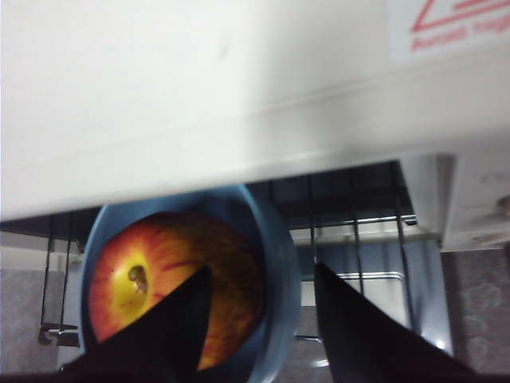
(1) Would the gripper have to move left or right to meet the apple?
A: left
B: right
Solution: A
